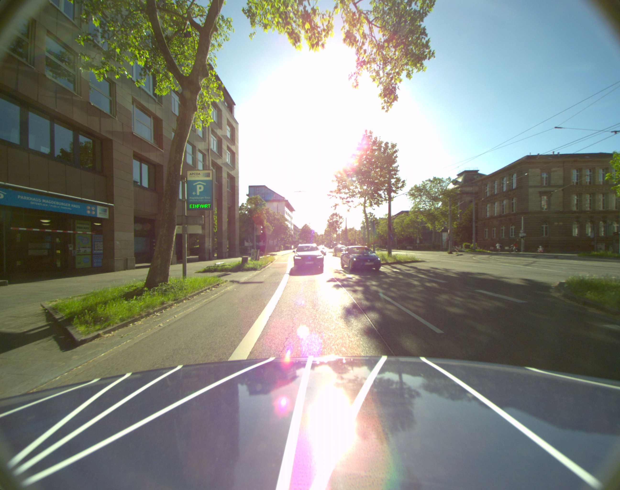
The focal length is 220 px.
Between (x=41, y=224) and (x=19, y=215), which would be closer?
(x=19, y=215)

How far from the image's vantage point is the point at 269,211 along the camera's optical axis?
4817 cm

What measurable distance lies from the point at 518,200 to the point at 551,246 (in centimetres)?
980

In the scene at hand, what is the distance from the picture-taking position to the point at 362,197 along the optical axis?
24761 mm

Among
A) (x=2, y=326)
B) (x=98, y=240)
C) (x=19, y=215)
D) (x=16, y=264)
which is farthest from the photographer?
(x=98, y=240)

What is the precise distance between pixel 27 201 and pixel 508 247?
56.4 meters

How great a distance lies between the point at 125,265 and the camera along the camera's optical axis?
41.4 feet

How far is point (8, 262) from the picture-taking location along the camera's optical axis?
11.0 meters

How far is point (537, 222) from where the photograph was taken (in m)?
39.3

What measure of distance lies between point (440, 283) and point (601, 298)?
393 centimetres

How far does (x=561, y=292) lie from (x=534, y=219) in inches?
1852

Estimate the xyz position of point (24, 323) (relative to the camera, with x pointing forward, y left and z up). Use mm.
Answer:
(4623, 6094, -1617)

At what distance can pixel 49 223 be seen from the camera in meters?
13.2

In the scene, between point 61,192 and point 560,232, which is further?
point 560,232

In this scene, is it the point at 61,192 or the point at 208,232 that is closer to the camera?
the point at 61,192

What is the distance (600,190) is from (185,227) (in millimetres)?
65234

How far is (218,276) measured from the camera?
1191 cm

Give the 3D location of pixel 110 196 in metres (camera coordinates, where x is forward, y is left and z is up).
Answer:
(11.88, 10.92, 2.79)

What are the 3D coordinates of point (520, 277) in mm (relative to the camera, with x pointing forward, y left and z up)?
(9666, -9298, -1319)

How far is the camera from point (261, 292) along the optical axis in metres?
8.05

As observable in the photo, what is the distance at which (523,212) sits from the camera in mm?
39483

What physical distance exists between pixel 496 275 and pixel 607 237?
53.1 metres

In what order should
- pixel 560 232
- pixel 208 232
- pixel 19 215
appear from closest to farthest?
pixel 19 215, pixel 208 232, pixel 560 232
